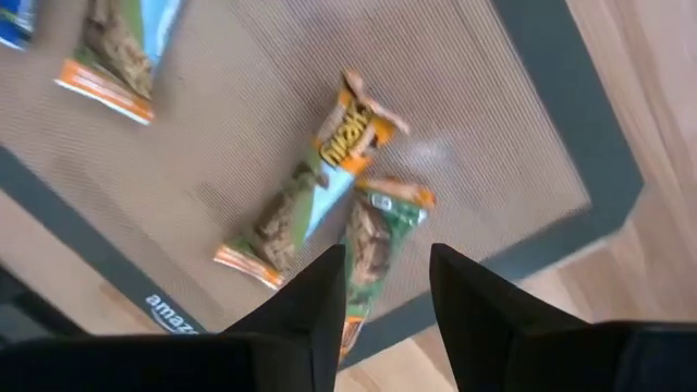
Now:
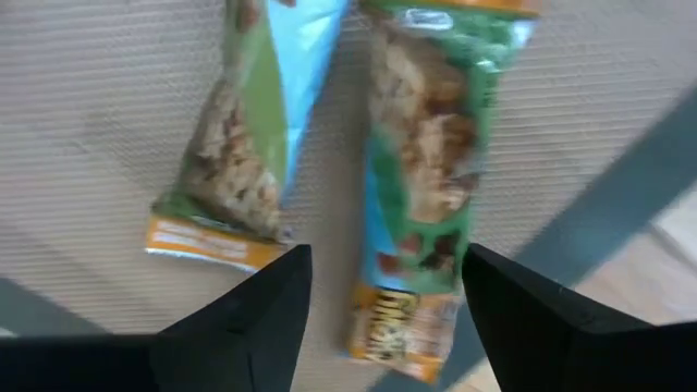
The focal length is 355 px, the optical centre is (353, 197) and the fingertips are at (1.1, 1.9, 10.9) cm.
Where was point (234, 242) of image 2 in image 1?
[260, 266]
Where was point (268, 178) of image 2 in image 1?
[290, 248]
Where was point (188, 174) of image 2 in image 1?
[253, 235]
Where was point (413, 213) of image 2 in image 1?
[353, 280]
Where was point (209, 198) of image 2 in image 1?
[258, 248]
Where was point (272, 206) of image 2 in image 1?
[288, 259]
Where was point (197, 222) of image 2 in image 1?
[246, 253]
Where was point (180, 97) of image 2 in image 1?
[249, 184]
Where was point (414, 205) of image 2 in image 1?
[354, 276]
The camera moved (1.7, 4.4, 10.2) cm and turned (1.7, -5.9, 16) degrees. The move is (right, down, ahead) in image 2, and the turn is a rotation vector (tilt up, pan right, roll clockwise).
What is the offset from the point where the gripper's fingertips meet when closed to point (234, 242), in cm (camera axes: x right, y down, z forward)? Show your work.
In image 1: (260, 266)
Lens distortion: small
Corrected for the turn = (260, 266) rotated by (-1.7, 5.9, -16) degrees = (321, 293)
Parallax in x = 321 - 234 = 87 px
Pixels from centre = 321 - 353 = -32 px
Depth = (focal length * move right - pixels from centre * move ahead) / parallax = (355 * 1.7 - (-32) * 10.2) / 87 = (603.5 - (-326.4)) / 87 = 929.9 / 87 = 10.7 cm
Right of the camera = (x - centre x) * depth / focal length = (234 - 353) * 10.7 / 355 = -3.6 cm
Down from the camera = (y - centre y) * depth / focal length = (242 - 197) * 10.7 / 355 = 1.4 cm
Offset = (right, down, depth) - fingertips = (-3.6, 1.4, 10.7) - (1.1, 1.9, 10.9) = (-4.7, -0.5, -0.2) cm
Between the fingers? maybe
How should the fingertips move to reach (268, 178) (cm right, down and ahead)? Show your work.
In image 1: (290, 248)
Lens distortion: small
Corrected for the turn = (290, 248) rotated by (-1.7, 5.9, -16) degrees = (344, 268)
Parallax in y = 268 - 178 = 90 px
Pixels from centre = 268 - 197 = 71 px
Depth = (focal length * move down - pixels from centre * move ahead) / parallax = (355 * 4.4 - 71 * 10.2) / 90 = (1562 - 724.2) / 90 = 837.8 / 90 = 9.3 cm
Right of the camera = (x - centre x) * depth / focal length = (268 - 353) * 9.3 / 355 = -2.2 cm
Down from the camera = (y - centre y) * depth / focal length = (178 - 197) * 9.3 / 355 = -0.5 cm
Offset = (right, down, depth) - fingertips = (-2.2, -0.5, 9.3) - (1.1, 1.9, 10.9) = (-3.3, -2.4, -1.6) cm
Between the fingers? no
